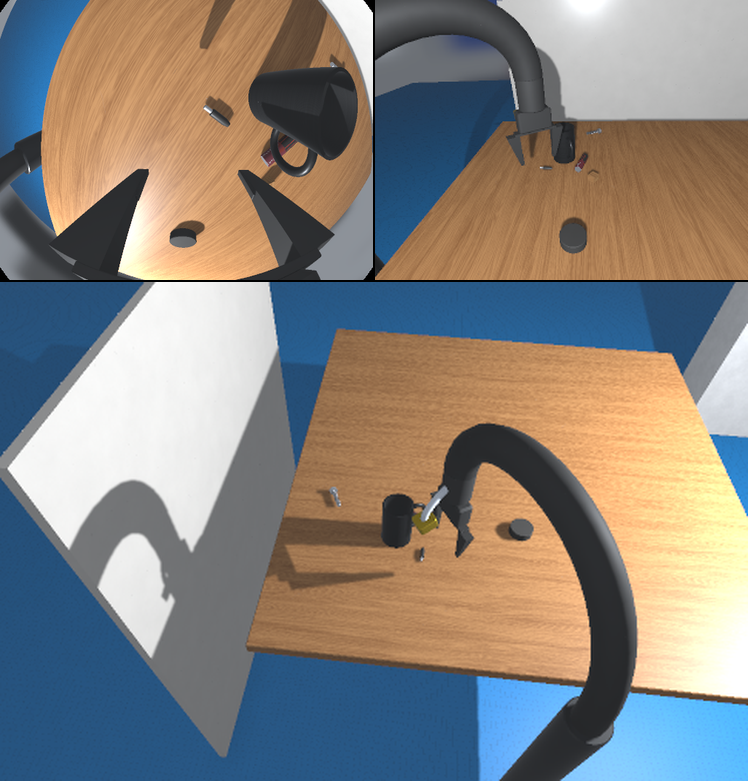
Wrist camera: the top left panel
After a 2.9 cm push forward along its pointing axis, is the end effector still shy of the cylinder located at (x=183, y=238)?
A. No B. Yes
B. Yes
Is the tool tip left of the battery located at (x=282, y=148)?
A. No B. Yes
B. Yes
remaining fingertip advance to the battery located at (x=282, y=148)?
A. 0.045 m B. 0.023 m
A. 0.045 m
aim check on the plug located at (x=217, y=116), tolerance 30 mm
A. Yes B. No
B. No
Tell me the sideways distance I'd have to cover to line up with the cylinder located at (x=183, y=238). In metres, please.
Left: 0.012 m
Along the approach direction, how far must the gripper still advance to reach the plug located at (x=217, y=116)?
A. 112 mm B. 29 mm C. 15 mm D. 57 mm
D. 57 mm
